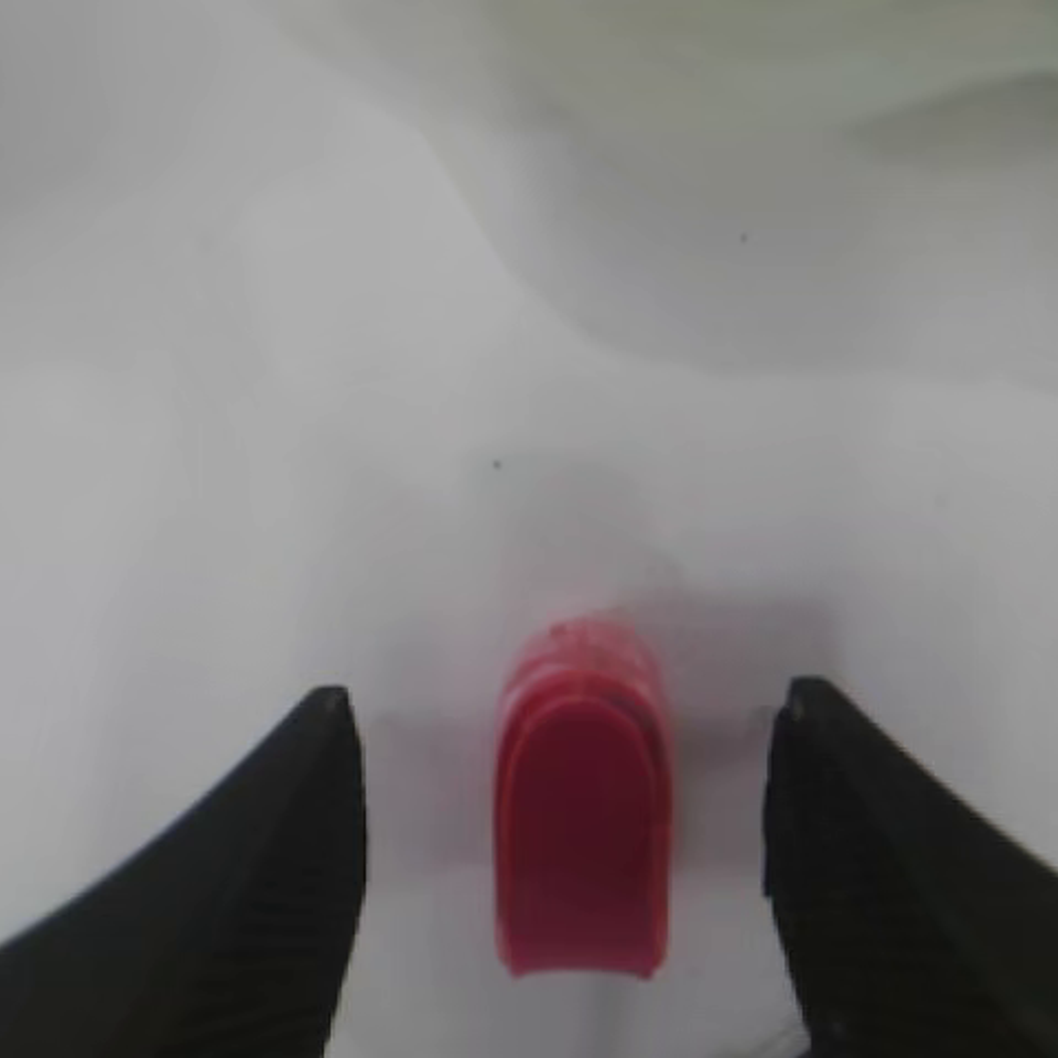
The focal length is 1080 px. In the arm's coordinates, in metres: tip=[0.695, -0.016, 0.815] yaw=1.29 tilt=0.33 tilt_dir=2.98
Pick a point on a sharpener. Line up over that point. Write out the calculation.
Sharpener: pixel (585, 827)
Going straight down, the gripper lands at: (558, 713)
Offset right in the image ≈ 0.004 m
Offset up in the image ≈ -0.009 m
Image right, in the arm's axes = (cos(yaw), sin(yaw)) = (cos(1.29), sin(1.29)) = (0.277, 0.961)
Image up, in the arm's axes = (-sin(yaw), cos(yaw)) = (-0.961, 0.277)
Move = offset right · image right + offset up · image up = 0.004 · (0.277, 0.961) + (-0.009) · (-0.961, 0.277) = (0.010, 0.001) m
Target = tip + move = (0.695, -0.016) + (0.010, 0.001) = (0.705, -0.015) m
Length of the move = √(0.010² + 0.001²) = 0.010 m
Lined up before moving (within 0.02 m)? 0.010 < 0.02, so yes
